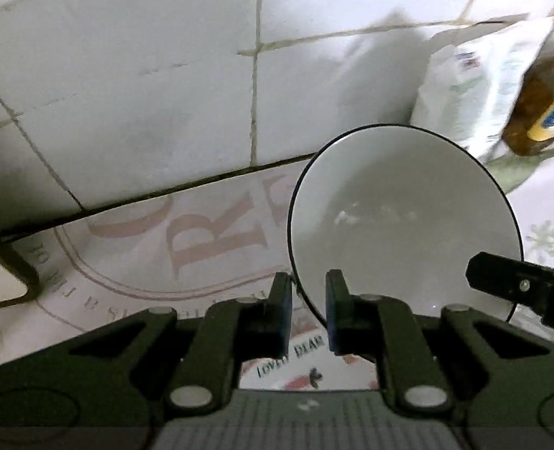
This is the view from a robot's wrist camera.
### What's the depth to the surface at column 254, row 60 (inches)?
About 9.0 in.

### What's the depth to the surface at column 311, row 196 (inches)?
About 7.0 in.

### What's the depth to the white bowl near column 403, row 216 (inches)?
About 7.6 in.

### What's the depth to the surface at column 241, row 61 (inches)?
About 8.8 in.

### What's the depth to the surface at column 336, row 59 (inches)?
About 9.7 in.

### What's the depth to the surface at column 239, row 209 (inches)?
About 12.5 in.

